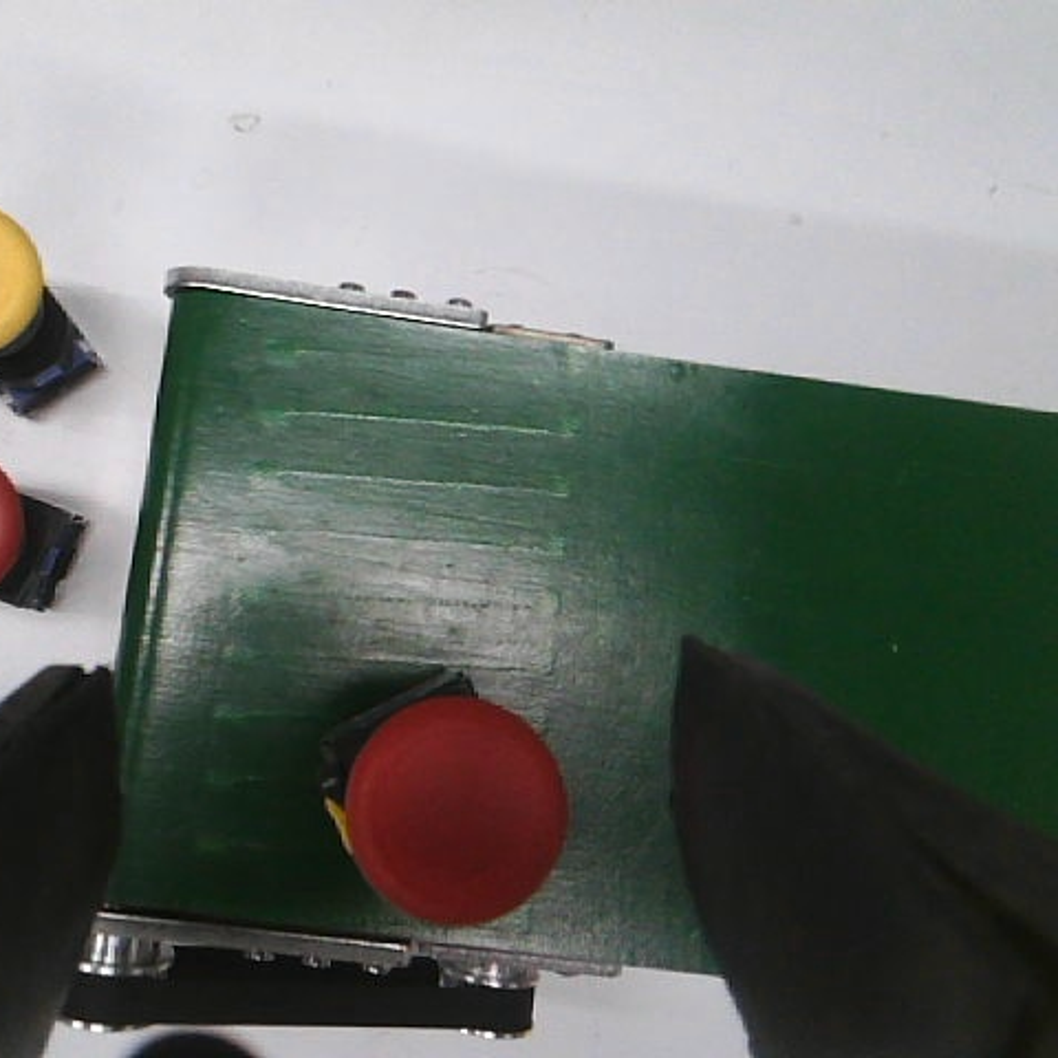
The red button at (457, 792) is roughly four centimetres across.
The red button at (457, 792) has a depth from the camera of nineteen centimetres.
